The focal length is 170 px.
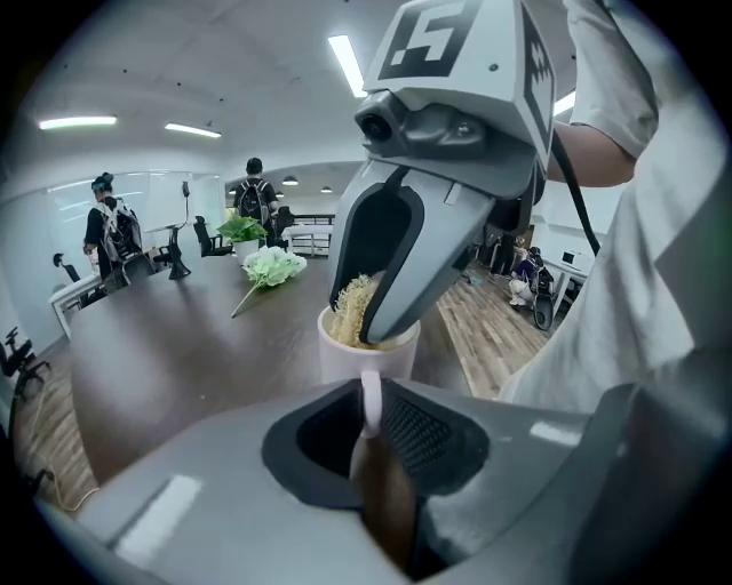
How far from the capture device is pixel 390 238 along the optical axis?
0.450 ft

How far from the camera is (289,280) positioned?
46.3 cm

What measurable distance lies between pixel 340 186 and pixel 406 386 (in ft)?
13.63

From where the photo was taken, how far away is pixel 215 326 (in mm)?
246

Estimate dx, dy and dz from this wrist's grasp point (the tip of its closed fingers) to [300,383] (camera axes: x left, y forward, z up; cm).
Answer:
(8.3, 6.2, -4.5)

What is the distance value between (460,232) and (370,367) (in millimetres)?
92

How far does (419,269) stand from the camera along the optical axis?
94mm

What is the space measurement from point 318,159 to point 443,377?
3.90m

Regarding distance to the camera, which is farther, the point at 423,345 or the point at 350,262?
the point at 423,345

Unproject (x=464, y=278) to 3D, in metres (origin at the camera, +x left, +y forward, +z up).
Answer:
(-1.787, 2.930, 0.299)

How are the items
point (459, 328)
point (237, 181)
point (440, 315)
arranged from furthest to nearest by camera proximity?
point (237, 181)
point (459, 328)
point (440, 315)

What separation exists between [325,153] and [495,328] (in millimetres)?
3893

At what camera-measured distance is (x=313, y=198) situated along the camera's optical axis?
11.824 feet

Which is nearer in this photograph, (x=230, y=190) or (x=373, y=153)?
(x=373, y=153)

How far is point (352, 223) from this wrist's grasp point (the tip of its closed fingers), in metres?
0.11

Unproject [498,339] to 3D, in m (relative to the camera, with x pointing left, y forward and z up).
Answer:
(-1.210, 1.358, -0.424)

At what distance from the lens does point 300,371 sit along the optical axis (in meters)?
0.19

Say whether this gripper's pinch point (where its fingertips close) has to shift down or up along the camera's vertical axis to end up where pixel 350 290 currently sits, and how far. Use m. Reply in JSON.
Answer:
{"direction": "up", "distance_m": 0.056}

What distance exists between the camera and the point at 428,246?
90 mm

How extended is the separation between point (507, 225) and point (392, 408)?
13.5 cm

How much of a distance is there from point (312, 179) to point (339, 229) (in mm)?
4284

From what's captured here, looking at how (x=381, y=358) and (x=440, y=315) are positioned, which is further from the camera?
(x=440, y=315)

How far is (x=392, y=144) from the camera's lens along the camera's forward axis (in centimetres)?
9.2

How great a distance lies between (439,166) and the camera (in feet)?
0.27

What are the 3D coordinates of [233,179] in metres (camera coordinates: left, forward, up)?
(3.229, 3.096, 2.775)

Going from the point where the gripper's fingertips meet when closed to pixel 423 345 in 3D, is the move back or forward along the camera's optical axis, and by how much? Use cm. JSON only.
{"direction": "forward", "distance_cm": 13.3}

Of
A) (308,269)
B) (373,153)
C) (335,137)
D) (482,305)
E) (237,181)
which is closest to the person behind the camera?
(373,153)
